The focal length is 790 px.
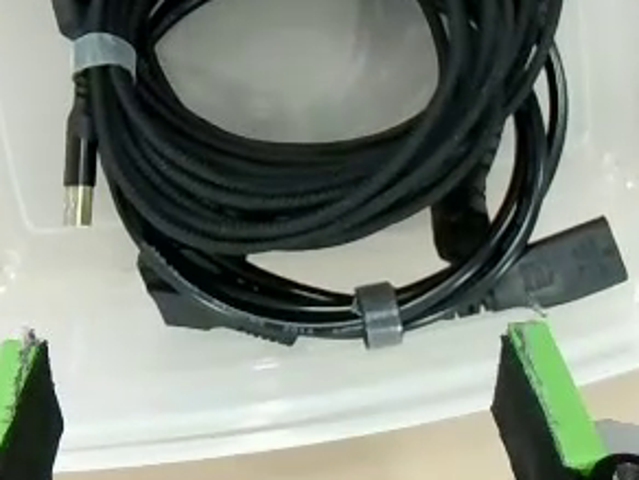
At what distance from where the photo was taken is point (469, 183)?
0.850 ft

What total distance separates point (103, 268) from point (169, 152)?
91mm

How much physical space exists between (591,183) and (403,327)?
0.137m

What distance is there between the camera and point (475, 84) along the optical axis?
0.799 ft

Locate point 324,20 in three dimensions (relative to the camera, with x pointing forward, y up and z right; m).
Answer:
(0.296, 0.083, 0.002)

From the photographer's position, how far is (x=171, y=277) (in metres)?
0.247

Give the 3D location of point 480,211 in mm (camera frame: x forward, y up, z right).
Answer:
(266, 9, 55)

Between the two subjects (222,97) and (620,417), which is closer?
(222,97)

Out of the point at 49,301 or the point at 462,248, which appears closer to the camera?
the point at 462,248

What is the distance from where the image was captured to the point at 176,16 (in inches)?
10.57

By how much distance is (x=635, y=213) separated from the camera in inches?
12.31

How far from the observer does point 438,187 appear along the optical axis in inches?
9.68

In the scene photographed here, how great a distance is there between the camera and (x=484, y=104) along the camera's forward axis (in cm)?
24.3

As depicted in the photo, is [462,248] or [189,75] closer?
[462,248]

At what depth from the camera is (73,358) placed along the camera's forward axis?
10.47 inches

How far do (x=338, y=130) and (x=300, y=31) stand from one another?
0.135 feet

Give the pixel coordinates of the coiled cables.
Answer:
(314, 71)

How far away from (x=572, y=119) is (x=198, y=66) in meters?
0.157
